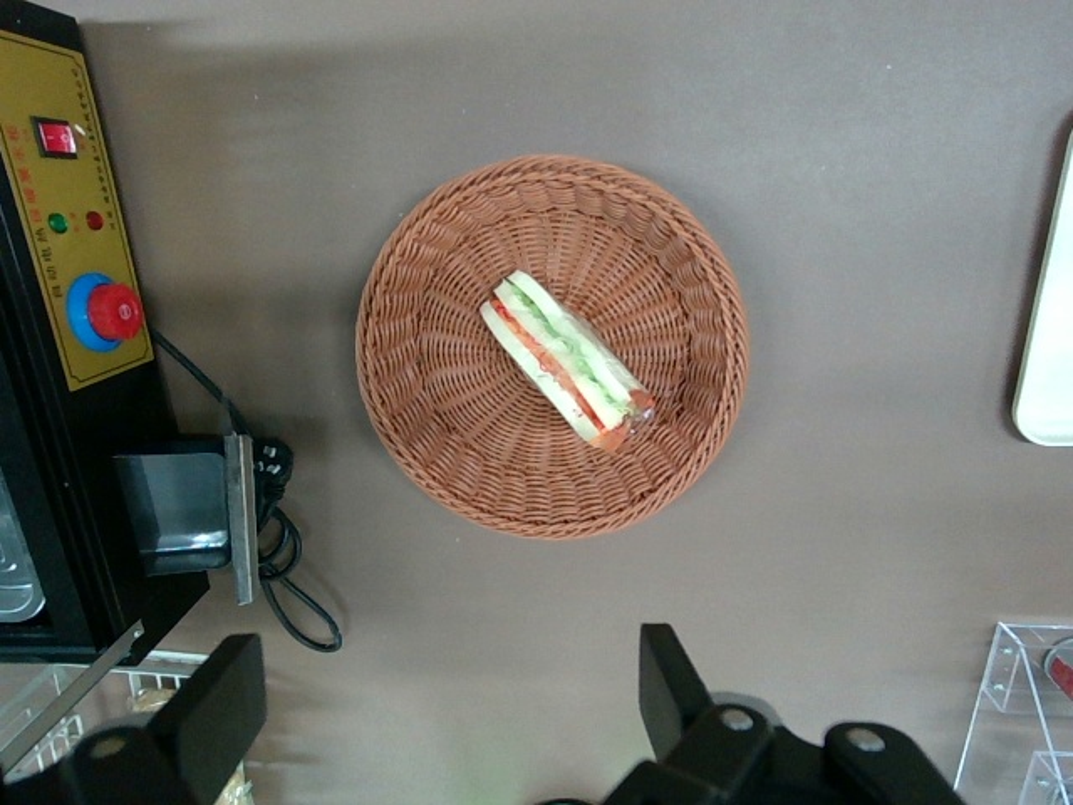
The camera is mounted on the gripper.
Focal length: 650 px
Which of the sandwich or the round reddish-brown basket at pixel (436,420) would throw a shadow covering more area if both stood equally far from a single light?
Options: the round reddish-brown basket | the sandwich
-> the round reddish-brown basket
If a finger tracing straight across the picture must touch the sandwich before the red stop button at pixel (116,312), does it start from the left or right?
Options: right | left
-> right
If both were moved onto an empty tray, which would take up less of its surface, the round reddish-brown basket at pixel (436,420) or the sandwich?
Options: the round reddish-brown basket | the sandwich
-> the sandwich
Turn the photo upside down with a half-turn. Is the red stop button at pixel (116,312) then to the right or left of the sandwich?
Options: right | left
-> right
